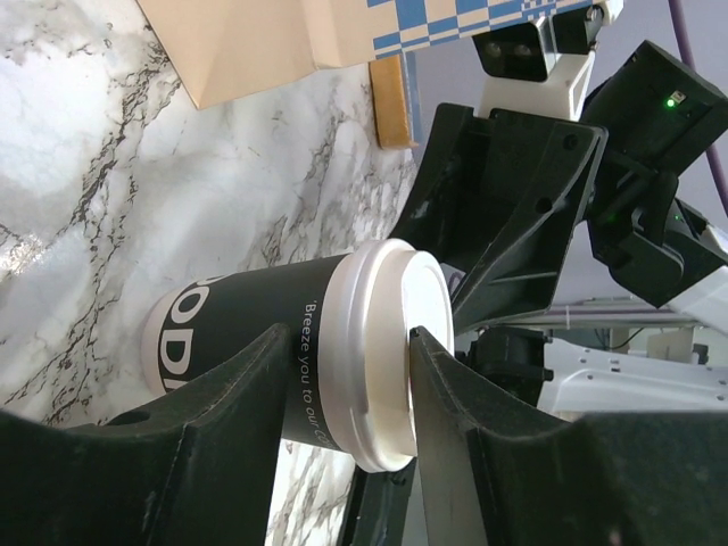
the white lid seen at <388, 289> fingertip range:
20mm.
